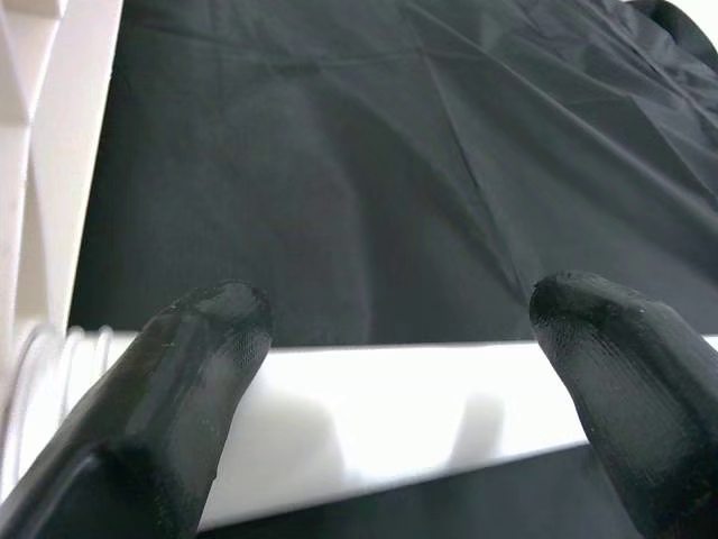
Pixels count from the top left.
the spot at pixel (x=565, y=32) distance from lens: 435mm.
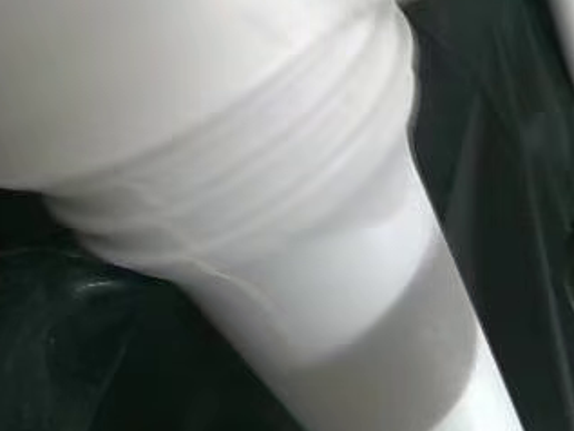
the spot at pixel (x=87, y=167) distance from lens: 65mm.
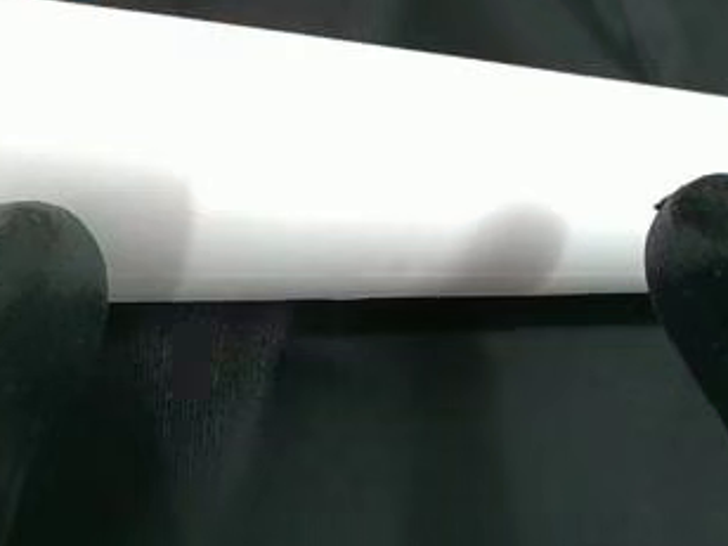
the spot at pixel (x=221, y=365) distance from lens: 139mm.
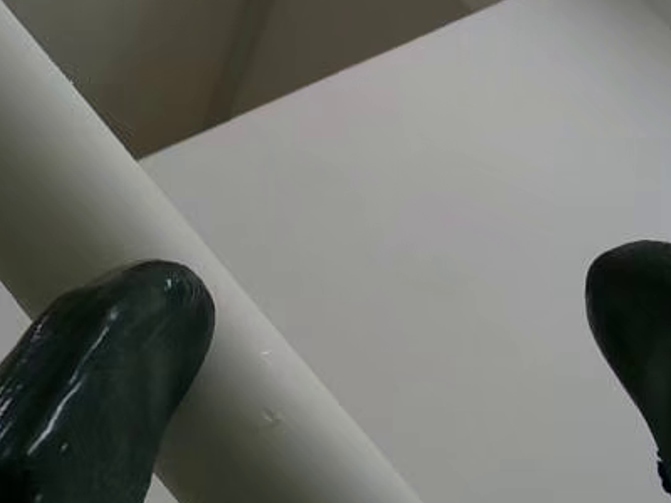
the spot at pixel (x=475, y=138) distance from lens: 811mm.
